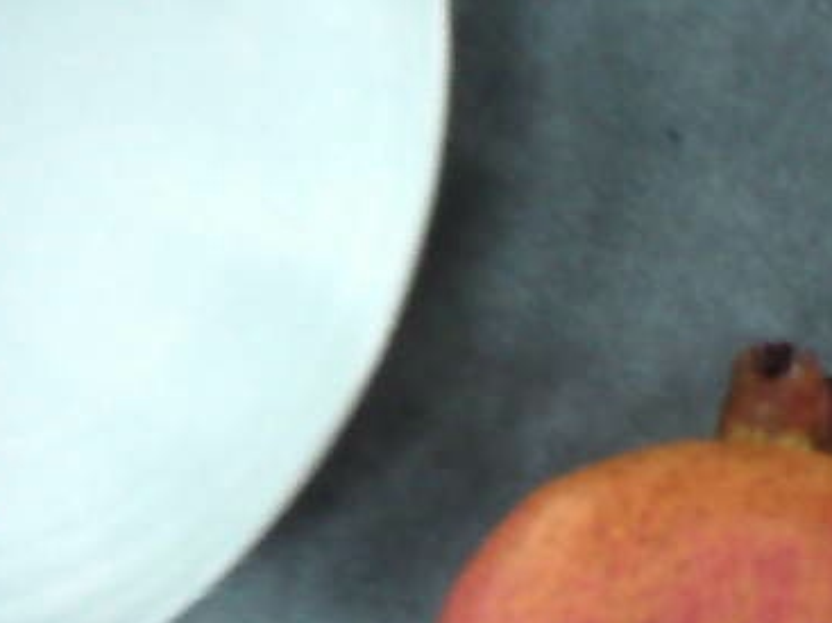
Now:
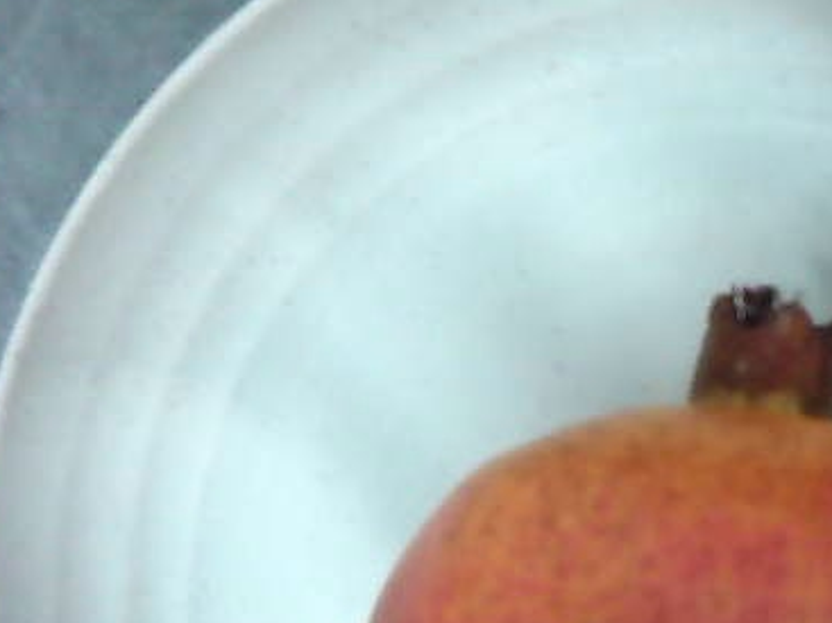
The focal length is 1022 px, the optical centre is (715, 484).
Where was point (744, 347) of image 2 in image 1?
moved
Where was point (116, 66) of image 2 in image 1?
out of view
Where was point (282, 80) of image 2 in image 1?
out of view
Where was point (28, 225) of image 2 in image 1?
out of view
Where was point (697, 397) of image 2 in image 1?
moved
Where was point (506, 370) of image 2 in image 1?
out of view
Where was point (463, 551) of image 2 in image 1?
moved
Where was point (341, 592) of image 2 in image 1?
out of view
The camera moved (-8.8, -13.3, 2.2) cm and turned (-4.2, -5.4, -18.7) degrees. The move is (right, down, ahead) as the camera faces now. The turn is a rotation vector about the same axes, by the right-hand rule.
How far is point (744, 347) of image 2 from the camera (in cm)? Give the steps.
Match in image 1: it moved, so can't triangulate
Depth by eye ≈ 10.1 cm
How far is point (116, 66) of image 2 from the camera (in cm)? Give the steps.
Match in image 1: out of view, so can't triangulate
Depth by eye ≈ 15.6 cm
